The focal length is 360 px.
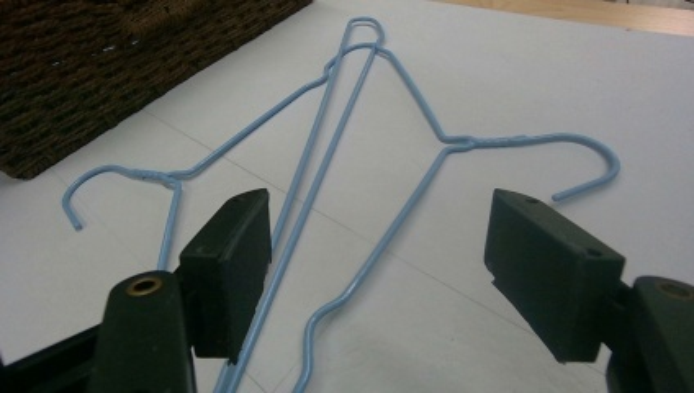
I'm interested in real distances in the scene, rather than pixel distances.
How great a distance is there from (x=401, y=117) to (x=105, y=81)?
0.836 ft

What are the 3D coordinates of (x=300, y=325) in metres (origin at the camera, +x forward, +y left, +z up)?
(0.180, 0.023, -0.066)

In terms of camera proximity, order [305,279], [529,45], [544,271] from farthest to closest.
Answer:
[529,45]
[305,279]
[544,271]

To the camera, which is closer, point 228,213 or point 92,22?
point 228,213

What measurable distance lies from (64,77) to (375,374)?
320mm

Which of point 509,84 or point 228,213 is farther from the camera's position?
point 509,84

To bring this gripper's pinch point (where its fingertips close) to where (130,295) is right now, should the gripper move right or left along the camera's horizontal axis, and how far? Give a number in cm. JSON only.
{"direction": "left", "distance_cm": 4.8}

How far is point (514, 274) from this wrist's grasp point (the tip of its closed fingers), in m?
0.043

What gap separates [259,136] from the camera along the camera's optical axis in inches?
11.22

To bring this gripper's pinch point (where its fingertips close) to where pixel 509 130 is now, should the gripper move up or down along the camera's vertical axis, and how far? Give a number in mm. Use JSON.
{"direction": "up", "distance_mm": 52}

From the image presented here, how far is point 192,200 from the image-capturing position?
25.0 centimetres

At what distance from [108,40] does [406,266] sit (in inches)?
11.91

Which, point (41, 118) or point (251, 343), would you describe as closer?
point (251, 343)

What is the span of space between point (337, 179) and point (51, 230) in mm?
208

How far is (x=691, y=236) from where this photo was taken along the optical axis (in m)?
0.178

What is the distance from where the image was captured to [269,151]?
27.1cm

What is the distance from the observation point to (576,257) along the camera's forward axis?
0.068 m

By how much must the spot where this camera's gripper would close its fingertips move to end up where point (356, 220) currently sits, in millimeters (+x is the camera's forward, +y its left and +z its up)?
(105, 3, -8)

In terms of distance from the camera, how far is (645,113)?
238 mm

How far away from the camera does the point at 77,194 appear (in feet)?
0.893

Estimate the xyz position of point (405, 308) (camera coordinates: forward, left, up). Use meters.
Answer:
(0.177, -0.029, -0.056)

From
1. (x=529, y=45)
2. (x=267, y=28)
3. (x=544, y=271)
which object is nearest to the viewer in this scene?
(x=544, y=271)

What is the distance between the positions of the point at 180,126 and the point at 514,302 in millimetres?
302

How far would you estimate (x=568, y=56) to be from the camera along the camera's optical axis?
292 millimetres

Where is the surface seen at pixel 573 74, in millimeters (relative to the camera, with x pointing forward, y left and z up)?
(277, -178, 95)

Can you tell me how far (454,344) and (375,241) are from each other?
6.8 centimetres

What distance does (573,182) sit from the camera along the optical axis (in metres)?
0.211
